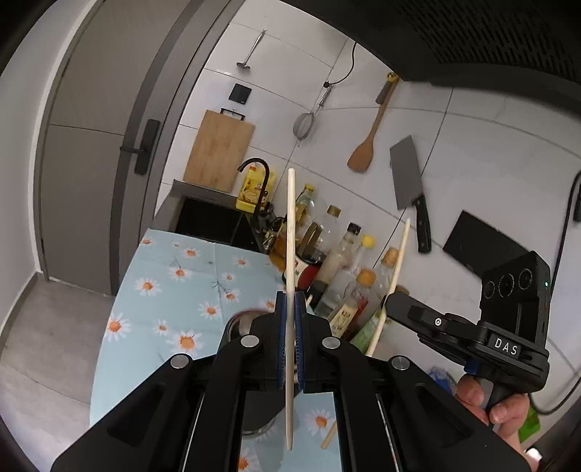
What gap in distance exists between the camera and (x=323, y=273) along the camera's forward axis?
1.885 ft

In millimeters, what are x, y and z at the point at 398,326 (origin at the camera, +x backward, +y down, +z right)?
(-414, 176, 225)

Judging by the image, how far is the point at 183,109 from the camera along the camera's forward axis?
32.68 inches

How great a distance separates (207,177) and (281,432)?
3.447ft

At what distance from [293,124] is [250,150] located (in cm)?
25.7

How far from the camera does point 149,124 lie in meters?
0.801

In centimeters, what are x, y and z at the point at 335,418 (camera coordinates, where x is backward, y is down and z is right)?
(-29.3, 30.1, 7.5)

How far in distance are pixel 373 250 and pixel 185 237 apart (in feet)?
1.783

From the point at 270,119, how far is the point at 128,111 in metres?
0.733

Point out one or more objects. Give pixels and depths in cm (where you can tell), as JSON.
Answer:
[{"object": "cutting board", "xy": [218, 149], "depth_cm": 96.2}, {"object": "pale wooden chopstick", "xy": [290, 225]}, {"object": "daisy-print tablecloth", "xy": [174, 290], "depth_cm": 42.6}, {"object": "wooden spatula", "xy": [363, 149], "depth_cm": 61.0}, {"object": "hanging cleaver", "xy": [408, 178], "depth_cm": 45.3}, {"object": "strainer", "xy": [304, 125], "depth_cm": 92.0}]

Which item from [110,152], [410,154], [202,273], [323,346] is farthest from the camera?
[110,152]

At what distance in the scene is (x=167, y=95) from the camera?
0.770 meters

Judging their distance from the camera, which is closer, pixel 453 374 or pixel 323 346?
pixel 323 346

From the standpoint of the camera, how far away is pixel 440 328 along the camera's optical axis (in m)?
0.117

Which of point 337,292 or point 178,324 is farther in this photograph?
point 337,292

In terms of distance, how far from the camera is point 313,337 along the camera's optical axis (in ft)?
0.279

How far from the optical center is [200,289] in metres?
0.470

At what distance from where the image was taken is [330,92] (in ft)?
2.938
